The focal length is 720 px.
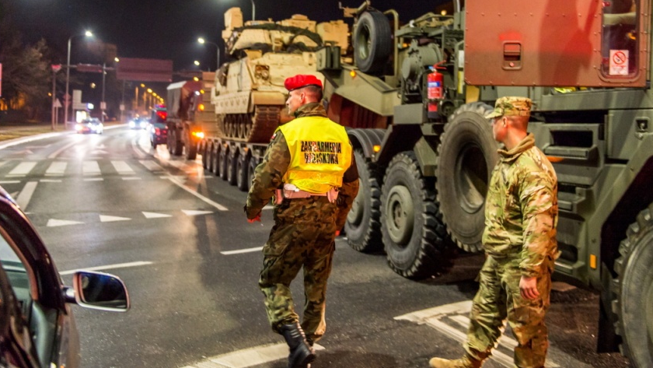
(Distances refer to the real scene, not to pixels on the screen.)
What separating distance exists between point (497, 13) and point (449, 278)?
3.63 metres

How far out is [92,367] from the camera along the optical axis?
4.79 meters

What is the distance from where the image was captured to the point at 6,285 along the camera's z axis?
7.00 ft

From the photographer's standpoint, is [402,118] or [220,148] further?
[220,148]

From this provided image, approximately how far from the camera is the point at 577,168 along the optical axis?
16.1 ft

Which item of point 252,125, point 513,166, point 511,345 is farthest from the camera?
point 252,125

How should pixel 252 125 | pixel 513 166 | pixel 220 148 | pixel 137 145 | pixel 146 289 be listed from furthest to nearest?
pixel 137 145 > pixel 220 148 > pixel 252 125 > pixel 146 289 > pixel 513 166

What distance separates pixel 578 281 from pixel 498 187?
1.13 meters

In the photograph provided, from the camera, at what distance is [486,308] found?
4310 mm

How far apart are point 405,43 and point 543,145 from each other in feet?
12.3

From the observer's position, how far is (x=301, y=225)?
15.0ft

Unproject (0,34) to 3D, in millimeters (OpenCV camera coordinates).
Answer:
(-22827, -10448, 50530)

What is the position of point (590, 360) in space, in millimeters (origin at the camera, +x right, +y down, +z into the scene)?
(1828, 1222, 5017)

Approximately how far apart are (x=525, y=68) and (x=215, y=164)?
16.3 metres

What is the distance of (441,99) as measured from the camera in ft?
23.0

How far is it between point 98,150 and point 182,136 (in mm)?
4749

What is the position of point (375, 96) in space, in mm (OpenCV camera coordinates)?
(592, -1070, 8795)

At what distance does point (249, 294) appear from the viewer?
6.79 m

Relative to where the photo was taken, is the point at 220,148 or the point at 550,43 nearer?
the point at 550,43

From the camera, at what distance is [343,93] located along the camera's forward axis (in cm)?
956

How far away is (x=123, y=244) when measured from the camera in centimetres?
932

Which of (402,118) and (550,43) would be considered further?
(402,118)

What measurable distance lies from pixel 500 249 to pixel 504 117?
2.51ft
